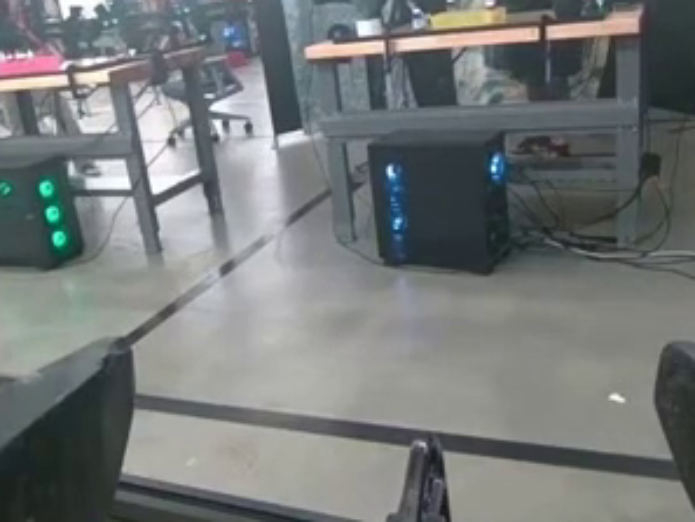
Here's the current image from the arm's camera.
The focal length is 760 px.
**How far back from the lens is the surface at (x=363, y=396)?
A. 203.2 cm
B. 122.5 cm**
A

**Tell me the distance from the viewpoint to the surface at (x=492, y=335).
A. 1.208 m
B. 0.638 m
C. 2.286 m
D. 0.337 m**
C

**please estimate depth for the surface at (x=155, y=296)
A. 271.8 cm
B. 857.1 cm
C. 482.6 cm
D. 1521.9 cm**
A

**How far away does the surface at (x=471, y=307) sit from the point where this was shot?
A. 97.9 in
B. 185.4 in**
A

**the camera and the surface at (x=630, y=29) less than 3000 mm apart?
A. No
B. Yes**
B

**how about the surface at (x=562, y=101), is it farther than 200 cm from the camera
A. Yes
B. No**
A

